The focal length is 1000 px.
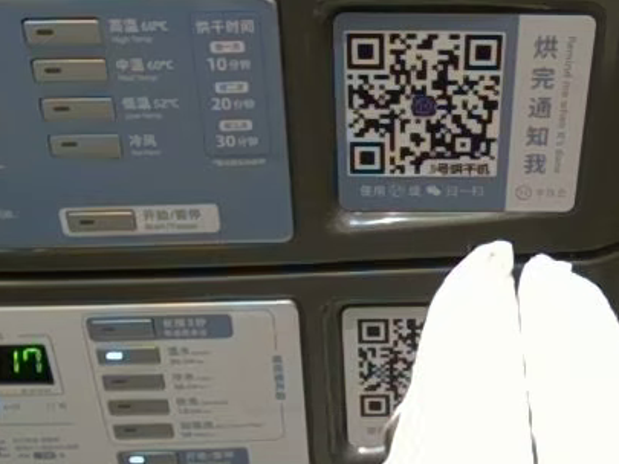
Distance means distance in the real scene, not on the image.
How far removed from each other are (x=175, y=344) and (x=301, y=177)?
4.00 inches

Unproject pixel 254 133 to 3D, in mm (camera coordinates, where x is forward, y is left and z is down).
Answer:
(405, 20, -38)

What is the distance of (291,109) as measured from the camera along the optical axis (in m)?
0.402

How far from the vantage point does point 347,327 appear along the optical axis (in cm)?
45.6

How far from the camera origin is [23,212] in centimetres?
42.6

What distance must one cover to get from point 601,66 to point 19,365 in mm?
286

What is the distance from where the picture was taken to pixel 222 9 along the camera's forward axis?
38.1 centimetres

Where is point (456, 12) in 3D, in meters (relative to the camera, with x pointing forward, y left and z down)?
(0.383, -0.056, -0.081)

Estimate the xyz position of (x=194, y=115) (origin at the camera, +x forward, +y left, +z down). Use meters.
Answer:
(0.401, 0.042, -0.044)

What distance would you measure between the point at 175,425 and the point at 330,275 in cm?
11.2

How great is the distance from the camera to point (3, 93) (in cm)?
40.1

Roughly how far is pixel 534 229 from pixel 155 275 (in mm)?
165

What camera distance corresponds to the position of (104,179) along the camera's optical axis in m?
0.416

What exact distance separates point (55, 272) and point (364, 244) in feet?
0.436

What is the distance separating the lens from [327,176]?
1.370 feet

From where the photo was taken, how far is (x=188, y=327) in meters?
0.454

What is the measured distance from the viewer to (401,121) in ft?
1.331

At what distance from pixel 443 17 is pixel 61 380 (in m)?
0.238
